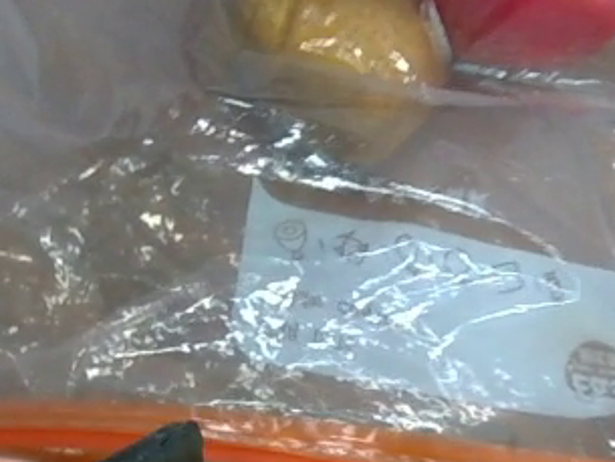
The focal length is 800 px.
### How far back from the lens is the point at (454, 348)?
23.7 cm

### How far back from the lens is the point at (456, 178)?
26.1 cm

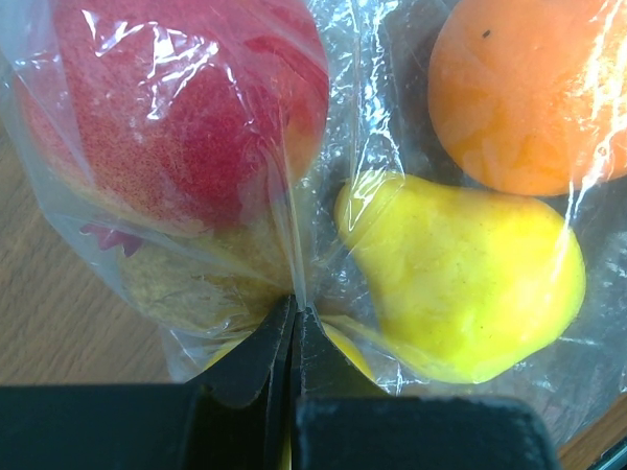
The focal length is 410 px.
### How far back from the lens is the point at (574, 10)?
11.2 cm

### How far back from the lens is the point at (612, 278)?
19.0 cm

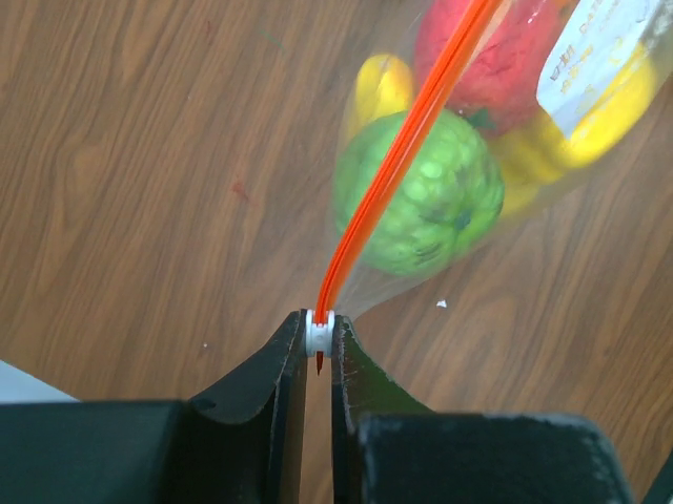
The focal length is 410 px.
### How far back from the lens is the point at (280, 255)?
34.3 cm

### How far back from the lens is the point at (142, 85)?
34.3 cm

